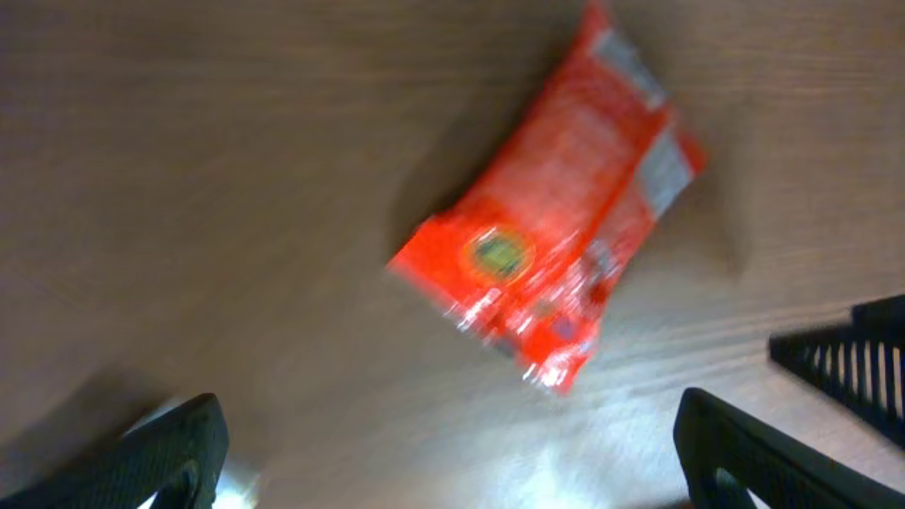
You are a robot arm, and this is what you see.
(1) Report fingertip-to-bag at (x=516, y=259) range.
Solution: approximately 12.9 cm
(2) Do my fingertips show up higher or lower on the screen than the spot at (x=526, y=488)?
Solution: higher
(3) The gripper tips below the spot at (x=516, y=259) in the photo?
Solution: yes
